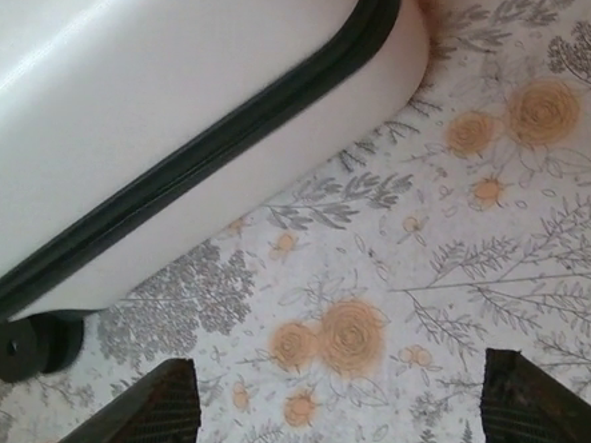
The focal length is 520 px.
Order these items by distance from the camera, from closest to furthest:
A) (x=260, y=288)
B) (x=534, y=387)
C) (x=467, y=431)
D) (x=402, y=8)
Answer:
(x=534, y=387)
(x=402, y=8)
(x=467, y=431)
(x=260, y=288)

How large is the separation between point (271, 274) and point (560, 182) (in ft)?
0.621

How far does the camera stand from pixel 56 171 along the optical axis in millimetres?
242

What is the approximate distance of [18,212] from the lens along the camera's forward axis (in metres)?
0.258

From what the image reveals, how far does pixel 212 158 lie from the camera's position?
26.7cm

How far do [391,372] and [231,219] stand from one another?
14.0 centimetres

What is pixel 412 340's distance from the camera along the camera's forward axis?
0.973ft

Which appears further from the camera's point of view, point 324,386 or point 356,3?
point 324,386

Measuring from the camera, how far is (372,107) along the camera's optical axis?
283 millimetres

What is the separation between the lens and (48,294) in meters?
0.334

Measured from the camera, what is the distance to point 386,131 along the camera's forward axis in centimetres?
33.2

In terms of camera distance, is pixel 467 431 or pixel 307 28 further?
pixel 467 431

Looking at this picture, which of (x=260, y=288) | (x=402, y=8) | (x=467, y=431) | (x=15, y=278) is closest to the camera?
(x=402, y=8)

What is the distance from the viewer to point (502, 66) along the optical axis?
0.301 meters

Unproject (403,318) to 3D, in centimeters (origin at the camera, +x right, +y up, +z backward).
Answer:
(6.3, -5.6, -30.2)

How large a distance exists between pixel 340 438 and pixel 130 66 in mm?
233

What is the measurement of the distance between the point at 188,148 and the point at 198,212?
0.069 m

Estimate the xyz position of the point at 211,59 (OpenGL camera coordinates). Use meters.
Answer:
(-0.034, 0.066, -0.213)

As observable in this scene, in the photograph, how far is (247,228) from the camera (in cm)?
37.4

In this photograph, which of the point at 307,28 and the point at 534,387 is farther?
the point at 307,28

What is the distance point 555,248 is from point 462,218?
0.053m

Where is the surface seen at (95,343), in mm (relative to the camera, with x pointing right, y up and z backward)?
(-160, -97, -429)

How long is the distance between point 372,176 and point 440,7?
0.396 ft
